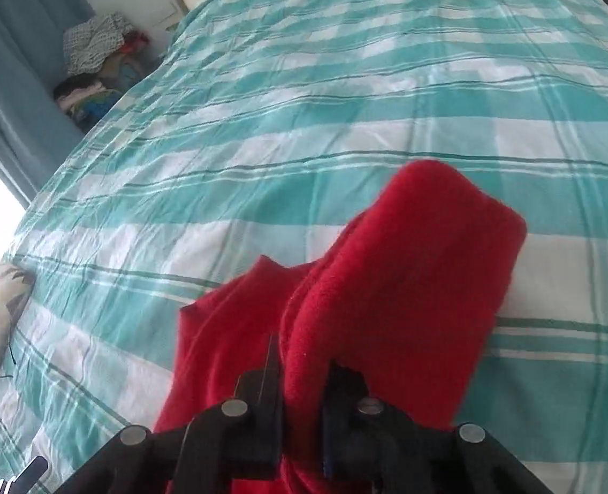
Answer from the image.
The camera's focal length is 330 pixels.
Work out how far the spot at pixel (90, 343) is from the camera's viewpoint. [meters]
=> Roughly 0.351 meters.
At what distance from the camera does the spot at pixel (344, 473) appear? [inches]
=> Around 2.3 inches.
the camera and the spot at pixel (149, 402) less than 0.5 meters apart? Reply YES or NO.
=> YES
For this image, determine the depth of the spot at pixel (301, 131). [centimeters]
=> Somewhere near 42.6 centimeters.
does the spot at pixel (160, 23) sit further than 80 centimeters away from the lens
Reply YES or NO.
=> YES
